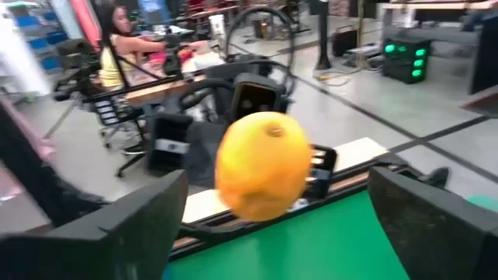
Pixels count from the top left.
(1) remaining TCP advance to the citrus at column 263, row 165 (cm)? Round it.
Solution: 2 centimetres.
